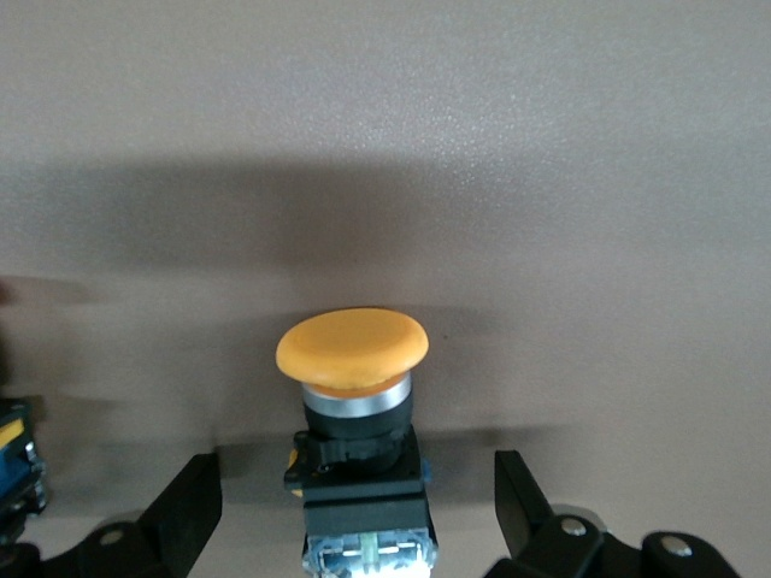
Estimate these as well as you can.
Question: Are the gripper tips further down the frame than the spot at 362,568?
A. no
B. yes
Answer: A

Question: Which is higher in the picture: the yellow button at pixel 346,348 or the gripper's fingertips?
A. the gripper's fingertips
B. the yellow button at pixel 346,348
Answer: B

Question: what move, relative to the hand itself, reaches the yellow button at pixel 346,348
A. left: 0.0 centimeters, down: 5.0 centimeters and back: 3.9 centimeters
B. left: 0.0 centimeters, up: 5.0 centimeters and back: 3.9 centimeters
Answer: B

